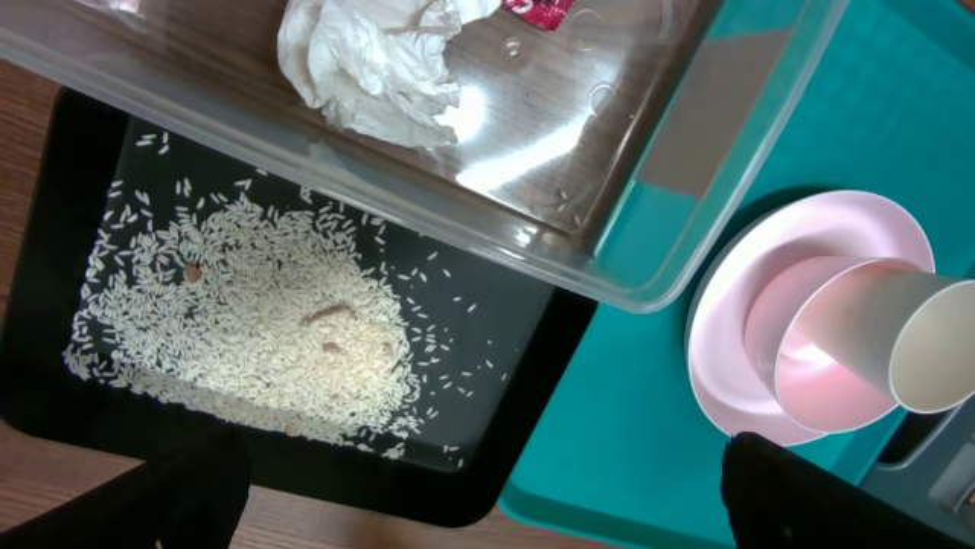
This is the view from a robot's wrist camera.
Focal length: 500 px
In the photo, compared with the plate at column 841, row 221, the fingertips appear lower.
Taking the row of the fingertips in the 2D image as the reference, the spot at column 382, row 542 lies below it.
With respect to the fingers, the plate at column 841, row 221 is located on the right.
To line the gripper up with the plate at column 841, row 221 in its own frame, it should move 23.4 centimeters to the right and 3.9 centimeters down.
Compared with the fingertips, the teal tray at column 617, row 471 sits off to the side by 9.6 centimeters to the right.
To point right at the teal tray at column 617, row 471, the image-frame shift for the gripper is down.
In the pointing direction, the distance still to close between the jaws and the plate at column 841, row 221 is 23.9 centimeters.
